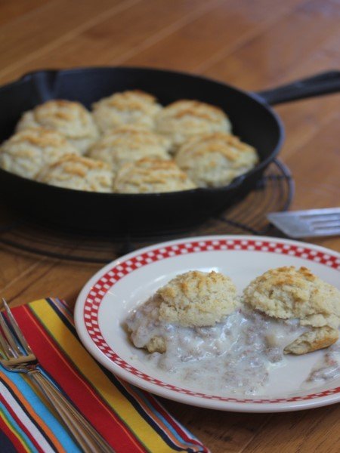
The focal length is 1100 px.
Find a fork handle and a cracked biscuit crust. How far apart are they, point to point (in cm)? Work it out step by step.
Fork handle: at (71, 416), depth ≈ 77.7 cm
Cracked biscuit crust: at (197, 299), depth ≈ 82.6 cm
Gap in the image plane ≈ 12.0 cm
Depth gap = 82.6 - 77.7 = 4.9 cm
Total distance = sqrt(gap in the image plane^2 + depth gap^2) = sqrt(12.0^2 + 4.9^2) = 13.0 cm
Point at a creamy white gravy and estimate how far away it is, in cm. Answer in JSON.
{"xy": [217, 349], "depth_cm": 82.4}
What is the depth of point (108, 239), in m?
1.043
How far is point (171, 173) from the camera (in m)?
1.062
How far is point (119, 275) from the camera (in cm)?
90.6
